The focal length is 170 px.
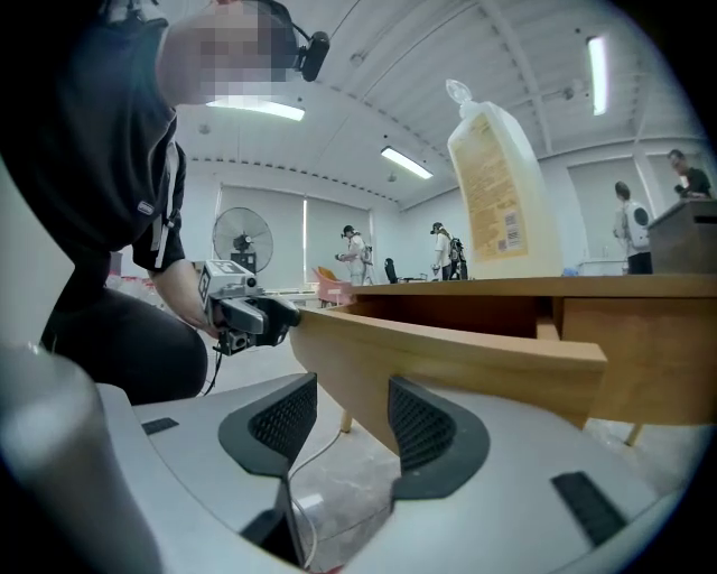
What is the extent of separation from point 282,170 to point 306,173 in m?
0.48

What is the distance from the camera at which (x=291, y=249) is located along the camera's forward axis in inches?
130.39

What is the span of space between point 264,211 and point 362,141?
2.21 meters

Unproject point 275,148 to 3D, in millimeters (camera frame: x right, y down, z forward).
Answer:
(-1352, -2418, 2183)

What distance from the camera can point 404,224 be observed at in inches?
174.78

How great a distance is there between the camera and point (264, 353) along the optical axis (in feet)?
3.61

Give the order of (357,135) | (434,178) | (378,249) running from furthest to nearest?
(378,249) > (434,178) > (357,135)

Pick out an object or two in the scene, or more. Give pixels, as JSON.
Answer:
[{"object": "panel", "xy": [448, 353]}]

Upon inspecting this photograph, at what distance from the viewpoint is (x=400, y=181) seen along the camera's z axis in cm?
335.3

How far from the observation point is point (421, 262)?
13.404 ft

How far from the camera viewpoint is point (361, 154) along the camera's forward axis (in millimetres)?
2529

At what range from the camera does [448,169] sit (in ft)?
8.31

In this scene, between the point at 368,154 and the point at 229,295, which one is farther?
the point at 368,154

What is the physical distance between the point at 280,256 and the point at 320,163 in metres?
1.98

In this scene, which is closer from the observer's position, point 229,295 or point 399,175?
point 229,295

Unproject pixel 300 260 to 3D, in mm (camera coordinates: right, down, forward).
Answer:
(-1144, -656, 3422)

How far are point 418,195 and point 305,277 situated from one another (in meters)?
3.47

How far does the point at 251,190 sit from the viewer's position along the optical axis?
108.04 inches
